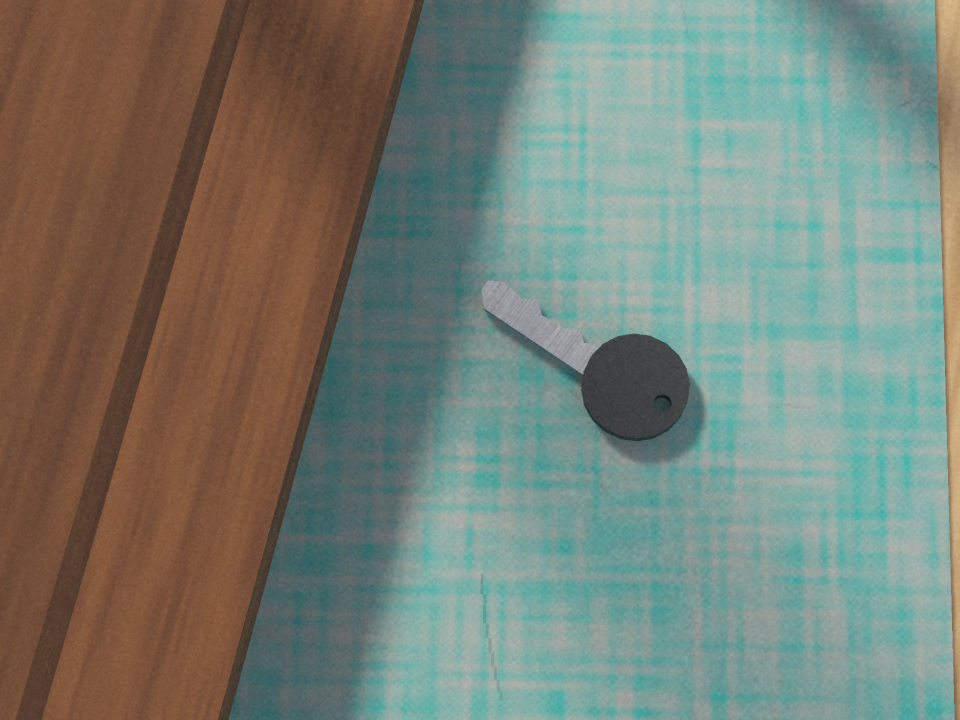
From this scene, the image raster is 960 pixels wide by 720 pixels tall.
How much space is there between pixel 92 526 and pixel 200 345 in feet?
0.681

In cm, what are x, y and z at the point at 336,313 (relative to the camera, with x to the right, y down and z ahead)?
(-3.1, -1.0, 60.6)

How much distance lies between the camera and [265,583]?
594mm

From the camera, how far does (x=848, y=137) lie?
2.041 feet

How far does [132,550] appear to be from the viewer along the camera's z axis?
578mm

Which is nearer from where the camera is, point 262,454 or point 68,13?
point 68,13

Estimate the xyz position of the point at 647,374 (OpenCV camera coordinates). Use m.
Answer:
(0.036, 0.003, 0.604)

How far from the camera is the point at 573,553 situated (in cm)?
59.7

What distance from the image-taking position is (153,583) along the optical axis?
577 millimetres

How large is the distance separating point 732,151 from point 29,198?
26.7 centimetres

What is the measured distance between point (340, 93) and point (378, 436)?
0.075m

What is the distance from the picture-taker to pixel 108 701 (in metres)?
0.570

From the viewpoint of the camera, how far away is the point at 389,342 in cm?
60.9

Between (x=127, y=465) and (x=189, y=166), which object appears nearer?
(x=189, y=166)

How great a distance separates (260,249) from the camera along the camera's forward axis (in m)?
0.596

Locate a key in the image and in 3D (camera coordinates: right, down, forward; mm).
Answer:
(603,368), at (27, 2, 604)
